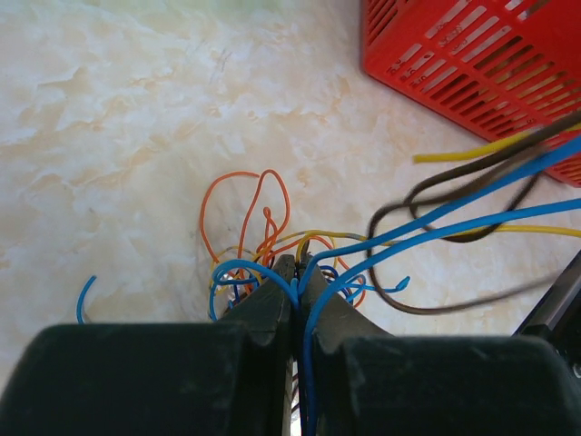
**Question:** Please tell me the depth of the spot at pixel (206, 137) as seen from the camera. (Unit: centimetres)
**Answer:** I'd say 23.5 centimetres.

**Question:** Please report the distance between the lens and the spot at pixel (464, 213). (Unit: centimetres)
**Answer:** Roughly 35.1 centimetres from the viewpoint.

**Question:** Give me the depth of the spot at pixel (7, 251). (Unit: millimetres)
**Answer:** The depth is 164 millimetres.

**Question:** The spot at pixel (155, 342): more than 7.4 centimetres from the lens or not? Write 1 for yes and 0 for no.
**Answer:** 0

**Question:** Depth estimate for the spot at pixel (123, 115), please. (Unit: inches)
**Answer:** I'd estimate 8.3 inches.

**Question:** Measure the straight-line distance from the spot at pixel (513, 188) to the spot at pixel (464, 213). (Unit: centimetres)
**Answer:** About 11.8 centimetres apart.

